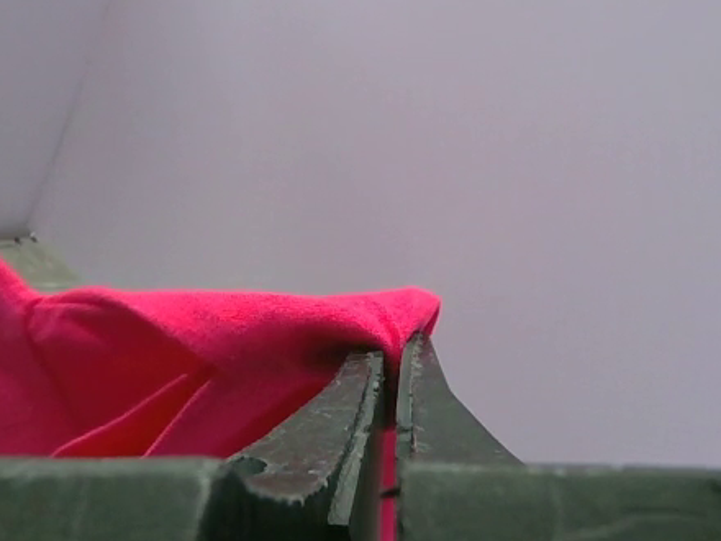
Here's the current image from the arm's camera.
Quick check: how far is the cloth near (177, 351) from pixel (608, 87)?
65 cm
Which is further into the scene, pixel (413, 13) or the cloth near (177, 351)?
Pixel (413, 13)
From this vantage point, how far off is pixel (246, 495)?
4 cm
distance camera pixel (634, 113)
66 cm
